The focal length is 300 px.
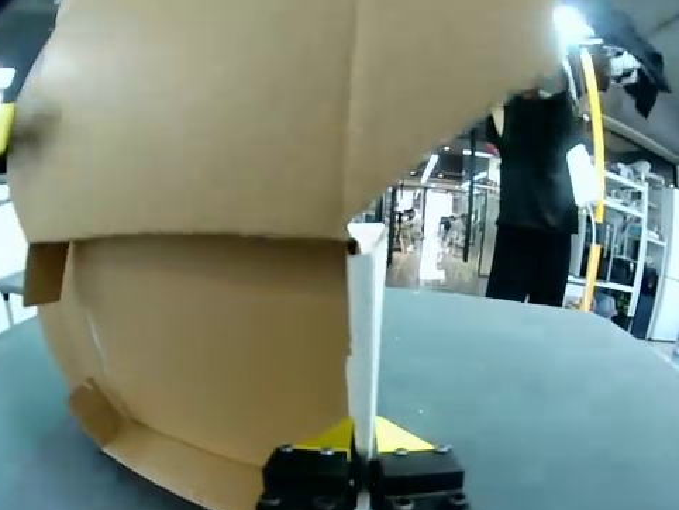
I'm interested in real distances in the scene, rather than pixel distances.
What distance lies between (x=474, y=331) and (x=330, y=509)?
1.293 feet

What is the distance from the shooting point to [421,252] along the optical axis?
14.301 feet

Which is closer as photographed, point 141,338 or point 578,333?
point 141,338

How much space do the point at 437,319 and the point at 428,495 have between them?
40.6cm

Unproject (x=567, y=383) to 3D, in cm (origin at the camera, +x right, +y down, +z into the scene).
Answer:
(25.0, 13.1, 22.9)

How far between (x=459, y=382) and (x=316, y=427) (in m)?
0.19

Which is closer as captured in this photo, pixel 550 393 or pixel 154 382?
pixel 154 382

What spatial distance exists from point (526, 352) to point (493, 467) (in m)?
0.23

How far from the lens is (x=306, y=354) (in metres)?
0.11

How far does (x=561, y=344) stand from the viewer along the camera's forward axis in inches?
13.18

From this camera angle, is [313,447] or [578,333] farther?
[578,333]

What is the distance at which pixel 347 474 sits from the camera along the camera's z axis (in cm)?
6.7

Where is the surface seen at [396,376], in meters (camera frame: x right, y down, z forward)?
(0.055, 0.117, 0.265)

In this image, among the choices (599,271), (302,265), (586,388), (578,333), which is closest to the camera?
(302,265)

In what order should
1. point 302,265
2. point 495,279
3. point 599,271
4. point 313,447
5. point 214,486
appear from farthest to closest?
point 599,271, point 495,279, point 214,486, point 302,265, point 313,447

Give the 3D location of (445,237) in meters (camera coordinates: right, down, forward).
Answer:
(1.739, -0.325, 4.658)

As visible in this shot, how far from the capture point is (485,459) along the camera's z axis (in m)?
0.15

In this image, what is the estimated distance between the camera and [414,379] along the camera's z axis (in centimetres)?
26.1

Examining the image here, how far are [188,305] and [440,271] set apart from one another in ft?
13.29

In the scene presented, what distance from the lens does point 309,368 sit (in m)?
0.11

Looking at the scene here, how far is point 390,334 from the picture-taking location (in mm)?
372

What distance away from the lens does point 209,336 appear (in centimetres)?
11.7

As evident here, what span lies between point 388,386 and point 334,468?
0.20m
